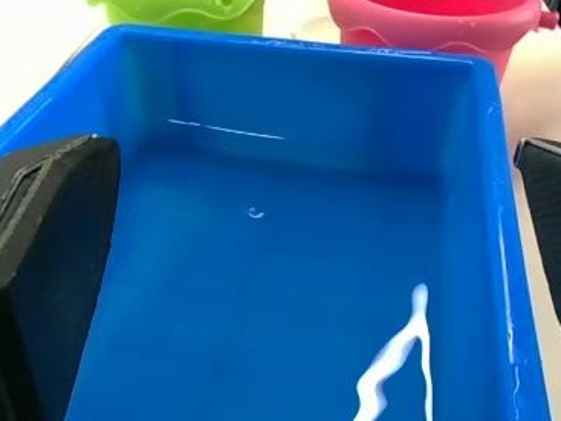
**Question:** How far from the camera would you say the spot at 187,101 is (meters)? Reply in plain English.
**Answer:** The range from the camera to the spot at 187,101 is 0.312 meters.

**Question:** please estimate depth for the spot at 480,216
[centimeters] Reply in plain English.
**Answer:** The spot at 480,216 is at a depth of 18.8 centimeters.

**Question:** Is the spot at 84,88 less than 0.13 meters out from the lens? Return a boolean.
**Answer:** False

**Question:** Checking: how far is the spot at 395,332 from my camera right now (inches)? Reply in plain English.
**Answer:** Measured from the camera, the spot at 395,332 is 8.9 inches away.

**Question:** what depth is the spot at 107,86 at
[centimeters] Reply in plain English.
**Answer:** The z-distance from the camera to the spot at 107,86 is 29.1 centimeters.

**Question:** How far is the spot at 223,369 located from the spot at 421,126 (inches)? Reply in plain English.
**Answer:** Measured in 3D, the distance from the spot at 223,369 to the spot at 421,126 is 5.9 inches.

